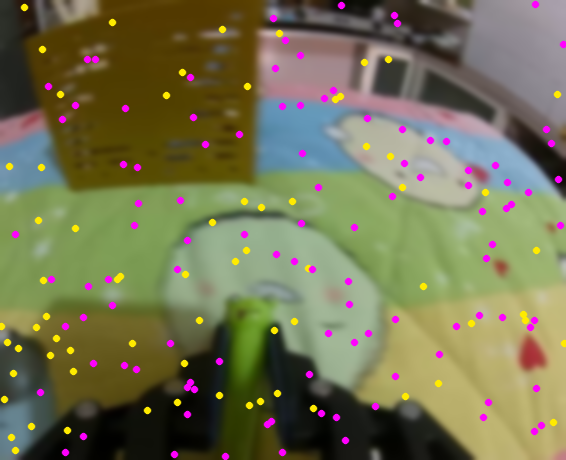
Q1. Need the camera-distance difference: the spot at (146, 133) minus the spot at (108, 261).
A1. ~2.8 cm

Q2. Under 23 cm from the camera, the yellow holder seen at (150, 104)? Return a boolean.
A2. True

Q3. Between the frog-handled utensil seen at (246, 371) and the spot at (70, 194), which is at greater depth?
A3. The spot at (70, 194)

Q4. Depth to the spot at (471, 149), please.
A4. ~28.9 cm

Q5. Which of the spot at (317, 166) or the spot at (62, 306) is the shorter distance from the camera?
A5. The spot at (62, 306)

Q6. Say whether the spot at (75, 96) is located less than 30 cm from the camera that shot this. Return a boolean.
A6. True

